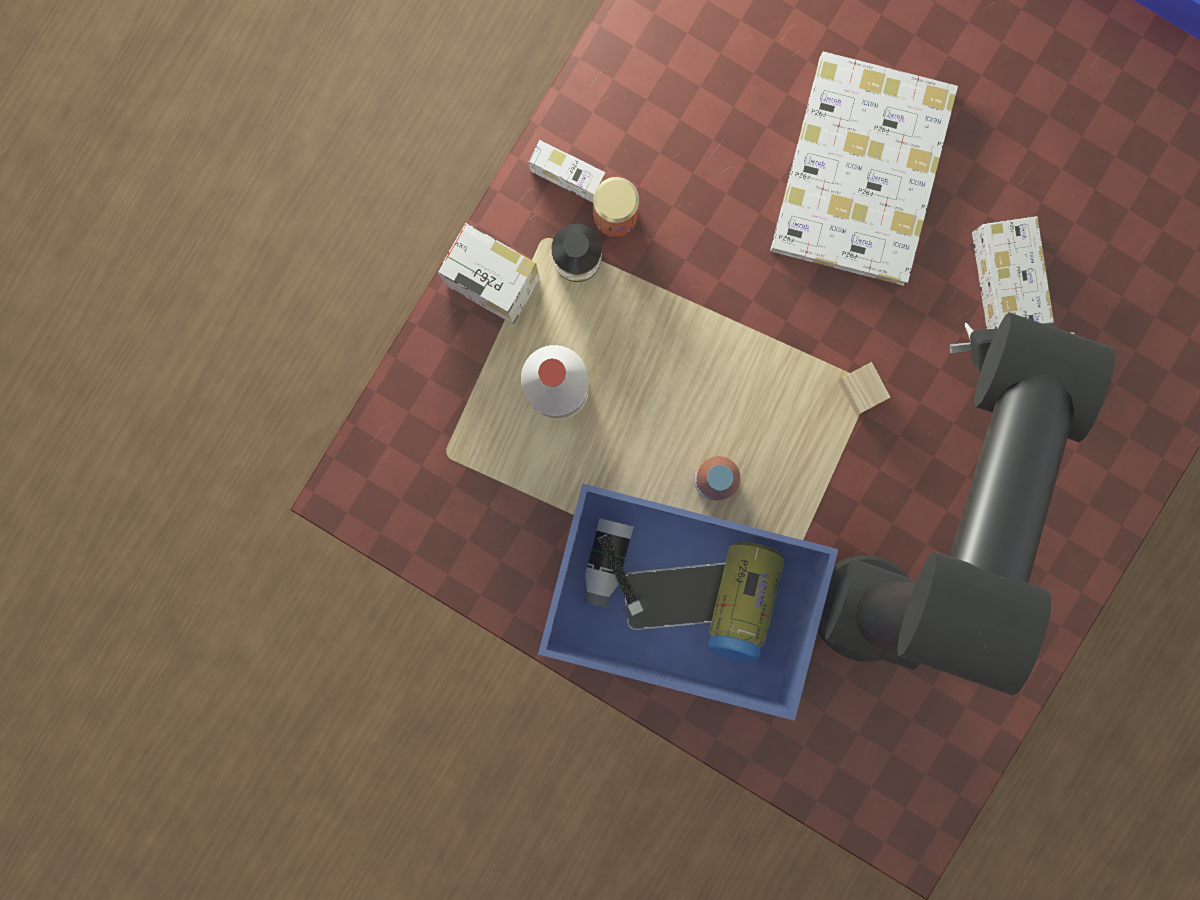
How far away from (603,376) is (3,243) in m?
1.302

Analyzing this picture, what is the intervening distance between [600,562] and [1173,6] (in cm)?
95.7

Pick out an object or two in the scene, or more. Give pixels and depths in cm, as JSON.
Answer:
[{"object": "box", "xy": [1012, 271], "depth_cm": 251.5}, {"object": "bottle", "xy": [600, 565], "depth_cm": 253.4}]

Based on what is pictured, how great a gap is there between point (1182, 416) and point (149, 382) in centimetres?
165.9

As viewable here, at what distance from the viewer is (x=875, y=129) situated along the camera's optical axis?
2.560m

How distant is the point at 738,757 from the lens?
2.572m

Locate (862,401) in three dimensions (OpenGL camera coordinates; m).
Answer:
(0.314, 0.058, -2.537)

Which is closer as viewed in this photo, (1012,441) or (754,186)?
(1012,441)

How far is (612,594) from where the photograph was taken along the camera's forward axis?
2.574 meters

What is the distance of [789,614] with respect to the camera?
2.573m

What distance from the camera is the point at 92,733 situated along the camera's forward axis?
11.153ft

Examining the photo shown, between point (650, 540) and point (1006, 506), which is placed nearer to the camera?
point (1006, 506)

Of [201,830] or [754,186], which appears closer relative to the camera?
[754,186]

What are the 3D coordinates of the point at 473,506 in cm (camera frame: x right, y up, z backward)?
(-15.4, -6.9, -258.1)

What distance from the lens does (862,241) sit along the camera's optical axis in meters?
2.556

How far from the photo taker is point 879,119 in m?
2.560

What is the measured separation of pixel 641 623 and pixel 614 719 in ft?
2.837

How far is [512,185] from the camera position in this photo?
2.593 meters
